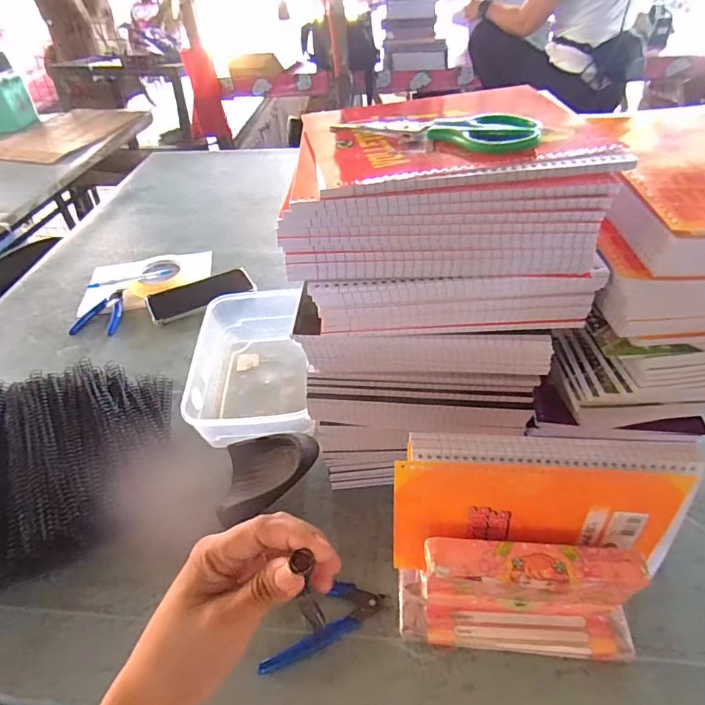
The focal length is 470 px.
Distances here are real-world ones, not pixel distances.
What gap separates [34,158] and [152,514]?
7.053ft

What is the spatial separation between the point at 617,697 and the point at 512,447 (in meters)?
0.227

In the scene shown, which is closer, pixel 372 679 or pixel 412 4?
pixel 372 679

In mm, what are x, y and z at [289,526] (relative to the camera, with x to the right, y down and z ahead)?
(-34, 93, 248)

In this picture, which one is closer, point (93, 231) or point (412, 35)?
point (93, 231)

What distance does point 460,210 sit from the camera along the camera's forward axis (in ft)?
0.931

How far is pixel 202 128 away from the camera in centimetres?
224.8

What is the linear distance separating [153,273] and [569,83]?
1723 mm

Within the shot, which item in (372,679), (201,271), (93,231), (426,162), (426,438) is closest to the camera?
(426,162)

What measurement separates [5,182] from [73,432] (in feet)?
6.206

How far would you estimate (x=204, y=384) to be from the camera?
0.583 m

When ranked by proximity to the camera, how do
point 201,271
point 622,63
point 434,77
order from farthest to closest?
point 434,77, point 622,63, point 201,271

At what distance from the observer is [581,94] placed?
175.6 cm

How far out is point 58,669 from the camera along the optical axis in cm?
41.1

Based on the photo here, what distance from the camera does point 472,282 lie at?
1.012 feet

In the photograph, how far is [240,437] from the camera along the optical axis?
0.551 meters

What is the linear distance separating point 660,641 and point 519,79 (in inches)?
85.52

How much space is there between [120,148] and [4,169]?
0.464 m

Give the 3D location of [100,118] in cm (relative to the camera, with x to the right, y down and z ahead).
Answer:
(-117.4, -109.1, 217.2)

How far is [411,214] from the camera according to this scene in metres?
0.286

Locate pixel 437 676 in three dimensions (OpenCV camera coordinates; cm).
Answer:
(7.0, 26.7, 38.5)

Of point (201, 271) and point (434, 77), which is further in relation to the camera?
point (434, 77)

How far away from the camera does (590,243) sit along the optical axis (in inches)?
11.26
